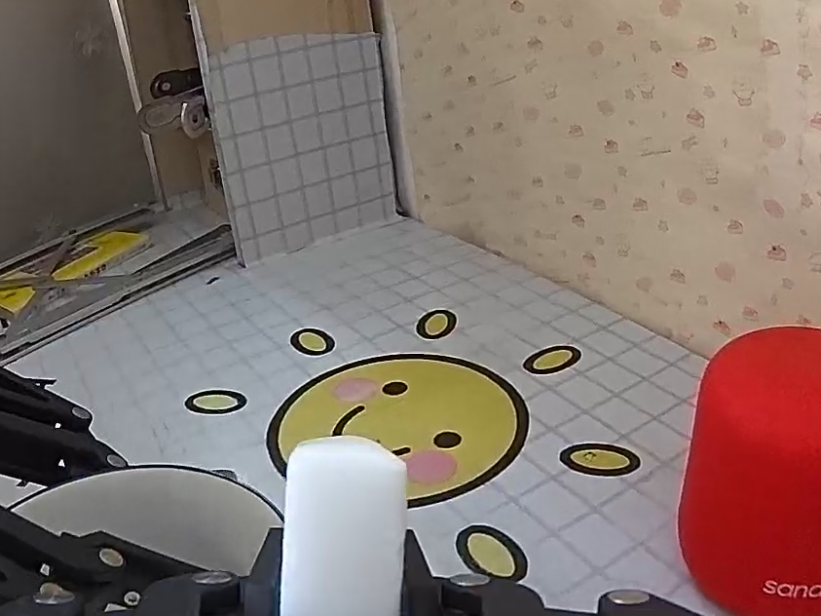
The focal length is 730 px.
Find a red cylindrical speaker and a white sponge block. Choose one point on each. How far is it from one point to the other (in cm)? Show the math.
Red cylindrical speaker: at (806, 416), depth ≈ 17.7 cm
White sponge block: at (346, 491), depth ≈ 10.0 cm
Offset in the image plane ≈ 13.1 cm
Depth offset = 17.7 - 10.0 = 7.7 cm
Straight-line distance = √(offset in the image plane² + depth offset²) = √(13.1² + 7.7²) = 15.2 cm
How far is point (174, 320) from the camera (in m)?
0.466
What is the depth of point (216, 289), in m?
0.500
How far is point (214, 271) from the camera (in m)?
0.529
